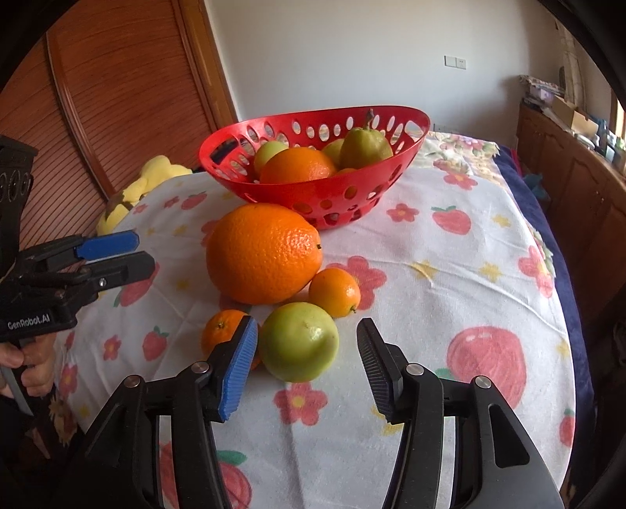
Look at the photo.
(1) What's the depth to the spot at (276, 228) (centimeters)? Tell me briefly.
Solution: The spot at (276, 228) is at a depth of 15.9cm.
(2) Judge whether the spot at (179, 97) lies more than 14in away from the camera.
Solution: yes
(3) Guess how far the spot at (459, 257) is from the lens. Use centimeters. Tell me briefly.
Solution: The distance between the lens and the spot at (459, 257) is 19.8cm.
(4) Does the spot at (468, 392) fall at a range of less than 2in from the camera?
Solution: no
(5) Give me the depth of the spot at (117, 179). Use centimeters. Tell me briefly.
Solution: The depth of the spot at (117, 179) is 67.7cm.
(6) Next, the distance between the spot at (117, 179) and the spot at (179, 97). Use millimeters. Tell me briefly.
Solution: The spot at (117, 179) and the spot at (179, 97) sit about 511mm from each other.
